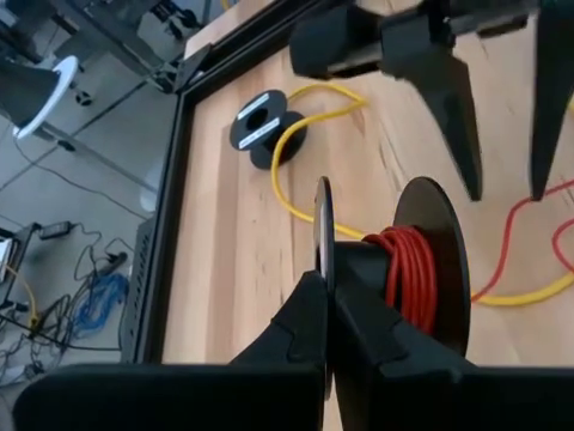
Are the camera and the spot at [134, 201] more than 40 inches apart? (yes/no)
Yes
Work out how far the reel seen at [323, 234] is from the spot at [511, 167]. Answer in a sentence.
The 3D distance between the reel seen at [323, 234] and the spot at [511, 167] comes to 7.3 inches.
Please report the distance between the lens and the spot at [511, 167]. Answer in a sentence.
Along the camera's viewing axis, the spot at [511, 167] is 9.3 inches out.
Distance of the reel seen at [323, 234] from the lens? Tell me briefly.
The reel seen at [323, 234] sits 4.3 inches from the camera.
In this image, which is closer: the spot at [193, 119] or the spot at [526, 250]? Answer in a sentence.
Of the spot at [193, 119] and the spot at [526, 250], the camera is closer to the spot at [526, 250].
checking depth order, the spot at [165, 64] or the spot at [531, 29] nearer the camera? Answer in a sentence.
Of the spot at [165, 64] and the spot at [531, 29], the lower depth value goes to the spot at [531, 29].
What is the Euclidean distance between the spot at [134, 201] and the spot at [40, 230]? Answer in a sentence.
The distance separating the spot at [134, 201] and the spot at [40, 230] is roughly 34.7 inches.
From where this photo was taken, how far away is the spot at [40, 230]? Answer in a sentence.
Measured from the camera, the spot at [40, 230] is 96.5 inches away.
